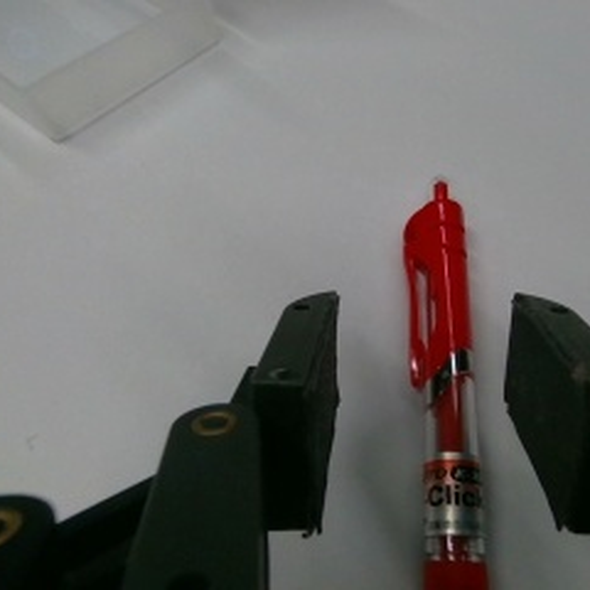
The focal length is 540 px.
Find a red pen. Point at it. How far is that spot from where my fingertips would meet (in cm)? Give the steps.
Where the fingertips would meet: at (412, 335), depth ≈ 11.2 cm
Red pen: at (433, 232), depth ≈ 13.4 cm
Forward = object depth − fingertip depth = 13.4 − 11.2 = 2.2 cm
Right of the fingertips ≈ 0.7 cm
Down from the fingertips ≈ -2.4 cm
Total distance = √(forward² + right² + down²) = √(2.2² + 0.7² + (-2.4)²) = 3.3 cm
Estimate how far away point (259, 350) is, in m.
0.127
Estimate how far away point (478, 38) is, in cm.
19.2
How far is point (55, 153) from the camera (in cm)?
15.9
